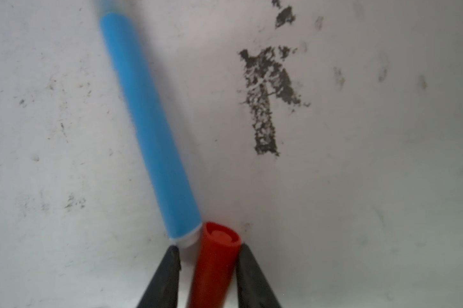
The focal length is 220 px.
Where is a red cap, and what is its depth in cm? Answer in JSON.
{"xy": [211, 276], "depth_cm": 8.7}
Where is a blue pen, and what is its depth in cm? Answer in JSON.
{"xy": [141, 110], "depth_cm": 9.8}
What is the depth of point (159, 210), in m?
0.102
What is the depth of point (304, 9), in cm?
9.8
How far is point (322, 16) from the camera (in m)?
0.097
